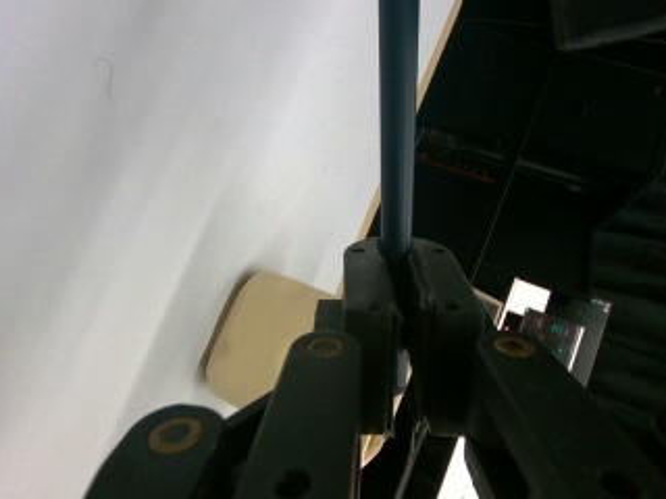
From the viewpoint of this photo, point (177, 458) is 5.0 centimeters away.
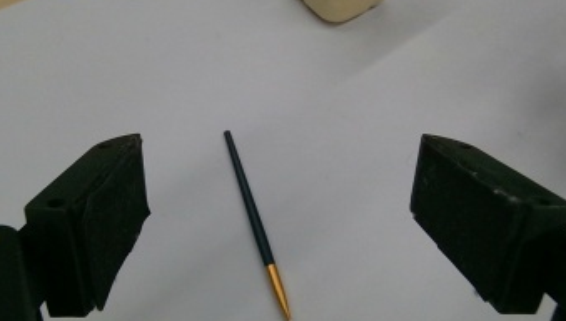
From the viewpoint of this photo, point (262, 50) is 32.8 centimeters away.
